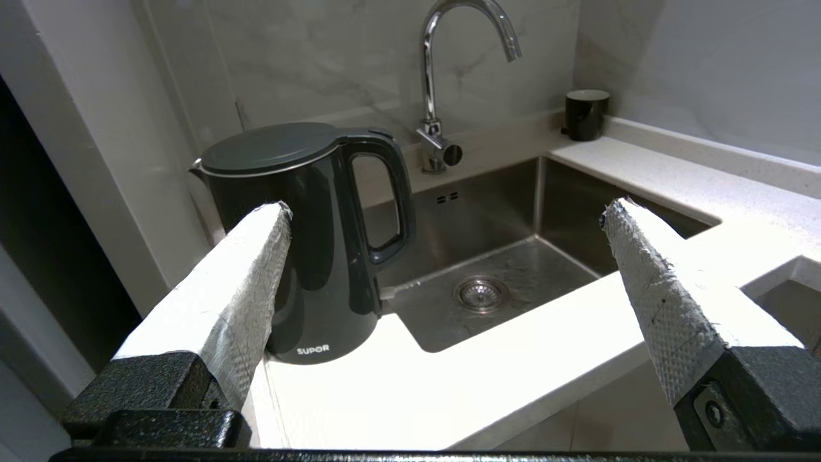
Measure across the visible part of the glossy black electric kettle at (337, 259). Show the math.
True span ~ 23.9 cm
Edge pixels: (279, 124), (370, 334)
Span in the image = sqrt((370 - 279)**2 + (334 - 124)**2) = 229 px
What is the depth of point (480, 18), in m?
0.81
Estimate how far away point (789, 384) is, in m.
0.06
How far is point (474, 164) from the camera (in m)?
0.87
